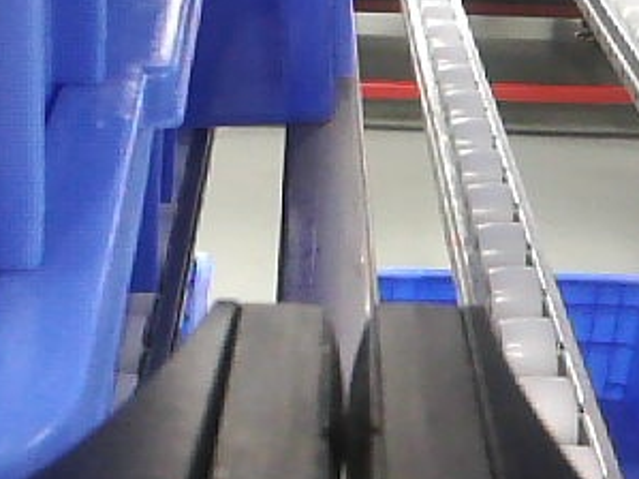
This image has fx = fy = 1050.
[request] Who's farther from the camera here, the point at [56, 197] or the point at [387, 379]?
[reply] The point at [56, 197].
[request] Camera-to-point at [201, 358] range?
[reply] 103 millimetres.
[request] In this photo, does the point at [543, 467] lie less than 40 millimetres from the point the shot was taken from? Answer yes or no.
[reply] No.
[request] Report the depth value at the point at [537, 437].
[reply] 92 millimetres.
[request] The point at [216, 405] from the point at [56, 197], distance?
[reply] 116 millimetres.
